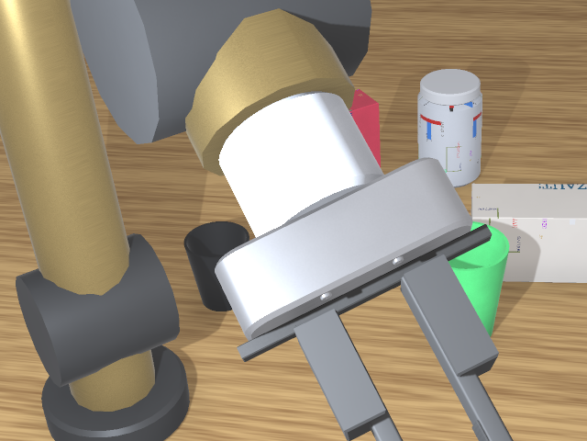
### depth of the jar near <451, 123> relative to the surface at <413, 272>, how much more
Approximately 79.0 cm.

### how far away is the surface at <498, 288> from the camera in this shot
Approximately 102.0 cm.

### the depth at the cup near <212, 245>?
Approximately 114.0 cm.

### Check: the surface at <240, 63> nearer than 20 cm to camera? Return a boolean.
False

